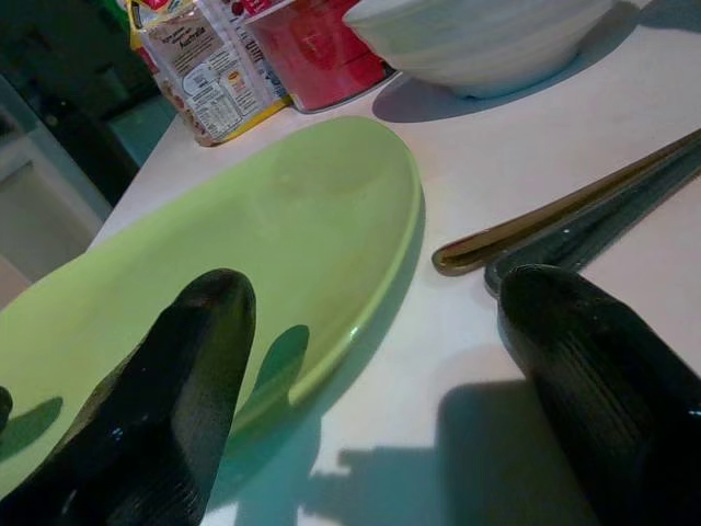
pixel column 417, row 446 camera depth - 0.098 m
pixel column 320, row 501 camera depth - 0.098 m
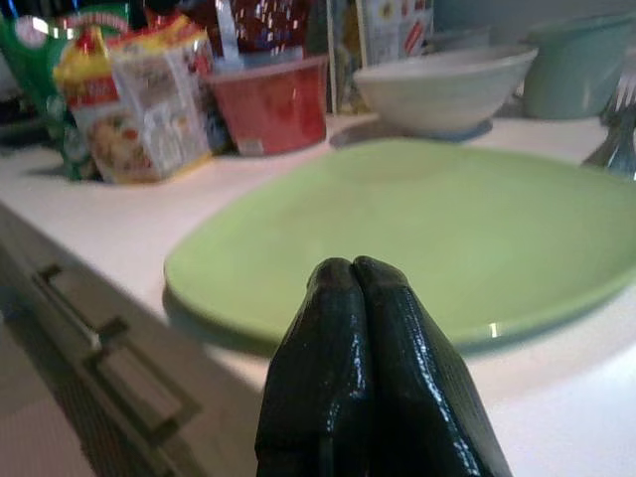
pixel column 109, row 150 camera depth - 0.383 m
pixel column 100, row 260 camera depth - 0.255 m
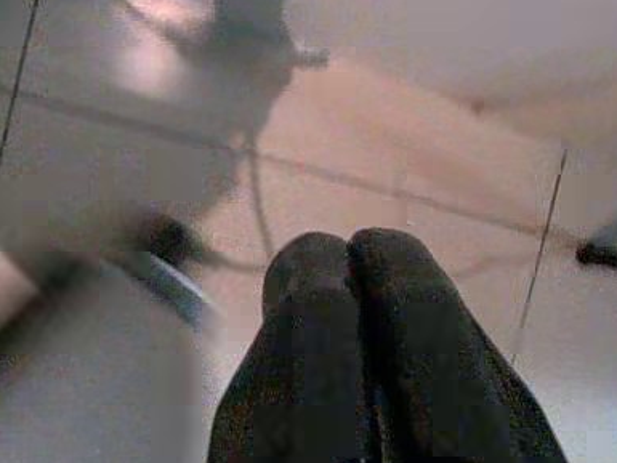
pixel column 292, row 247 camera depth - 0.095 m
pixel column 116, row 95 camera depth - 0.611 m
